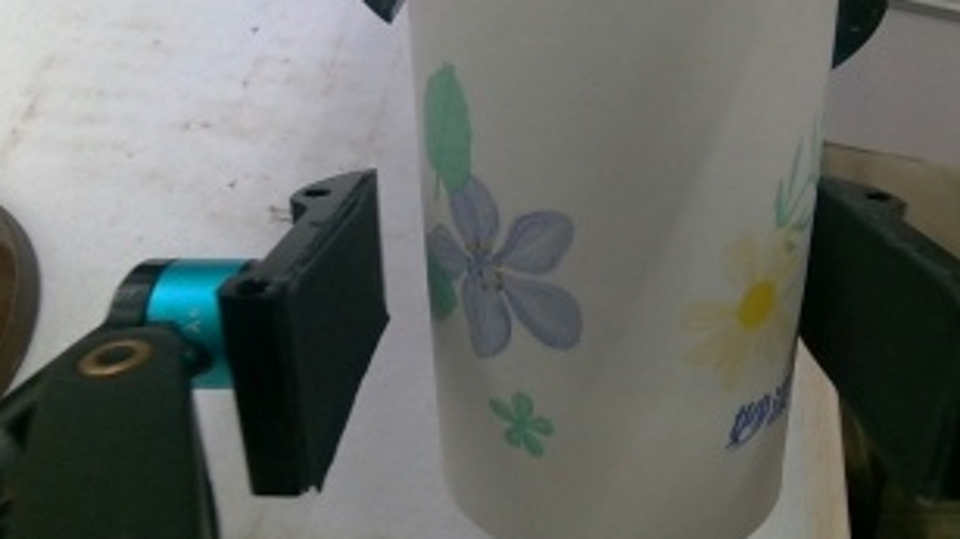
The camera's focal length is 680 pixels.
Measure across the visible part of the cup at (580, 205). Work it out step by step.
Real size: about 4.1 cm
Endpoints: (425, 205), (811, 205)
Apparent size = 811 - 425 = 386 px
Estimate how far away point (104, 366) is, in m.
0.067
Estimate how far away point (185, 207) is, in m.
0.215
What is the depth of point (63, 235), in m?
0.208
